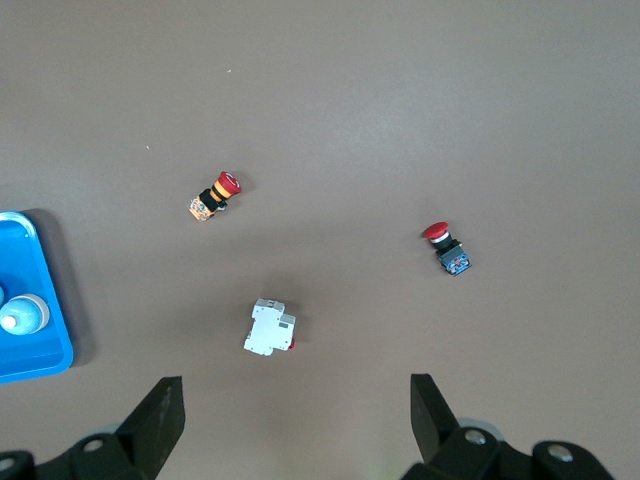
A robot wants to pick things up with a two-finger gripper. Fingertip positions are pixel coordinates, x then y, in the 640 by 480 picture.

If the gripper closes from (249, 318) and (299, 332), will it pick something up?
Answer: Yes

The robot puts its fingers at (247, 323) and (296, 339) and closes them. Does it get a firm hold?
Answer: Yes

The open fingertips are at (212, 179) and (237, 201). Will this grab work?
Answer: Yes

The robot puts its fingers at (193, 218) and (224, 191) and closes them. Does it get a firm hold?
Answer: No

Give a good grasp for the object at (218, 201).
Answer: [[204, 183], [231, 213]]

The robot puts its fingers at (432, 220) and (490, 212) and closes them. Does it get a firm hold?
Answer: No

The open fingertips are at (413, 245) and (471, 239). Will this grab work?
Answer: Yes

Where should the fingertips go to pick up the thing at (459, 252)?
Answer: [[429, 257], [462, 237]]

